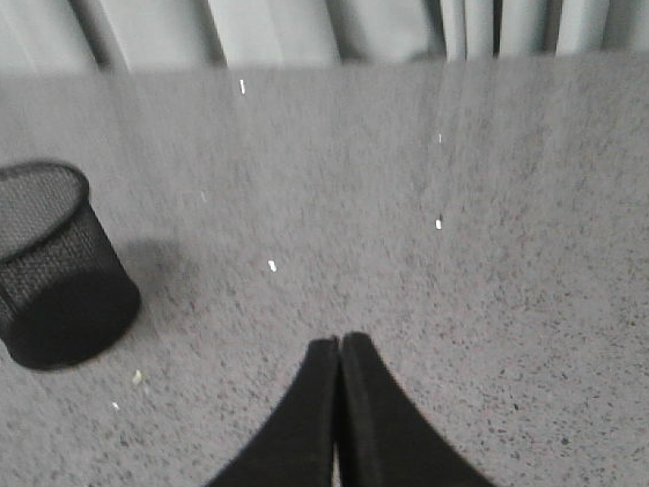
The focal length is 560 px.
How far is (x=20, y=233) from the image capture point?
0.368 metres

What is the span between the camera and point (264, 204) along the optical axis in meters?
0.441

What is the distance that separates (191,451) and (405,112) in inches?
13.42

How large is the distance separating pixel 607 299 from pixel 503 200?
10.5 cm

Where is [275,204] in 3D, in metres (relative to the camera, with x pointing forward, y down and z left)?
(0.439, -0.031, 0.038)

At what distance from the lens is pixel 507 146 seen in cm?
45.6

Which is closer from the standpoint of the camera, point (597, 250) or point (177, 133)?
point (597, 250)

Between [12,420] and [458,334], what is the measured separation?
10.09 inches

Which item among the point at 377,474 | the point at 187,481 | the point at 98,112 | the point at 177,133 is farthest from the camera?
the point at 98,112

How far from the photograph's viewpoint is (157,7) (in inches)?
24.01

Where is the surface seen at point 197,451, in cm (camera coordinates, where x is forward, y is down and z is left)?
(30.1, 10.8, 6.6)

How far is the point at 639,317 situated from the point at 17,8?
2.168ft

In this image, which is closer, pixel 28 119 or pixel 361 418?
pixel 361 418

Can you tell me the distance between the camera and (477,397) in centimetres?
30.1

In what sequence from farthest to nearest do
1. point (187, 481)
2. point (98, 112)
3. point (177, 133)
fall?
1. point (98, 112)
2. point (177, 133)
3. point (187, 481)

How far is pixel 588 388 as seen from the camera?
0.973ft

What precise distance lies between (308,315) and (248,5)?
0.383 meters

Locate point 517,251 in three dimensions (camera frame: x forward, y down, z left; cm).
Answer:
(37.1, 0.5, -12.8)

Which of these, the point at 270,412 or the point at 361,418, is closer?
the point at 361,418

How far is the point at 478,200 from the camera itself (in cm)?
41.2

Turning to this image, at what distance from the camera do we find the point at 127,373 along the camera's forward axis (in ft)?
1.123

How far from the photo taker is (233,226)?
42.7 centimetres

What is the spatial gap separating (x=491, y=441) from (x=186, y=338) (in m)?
0.186
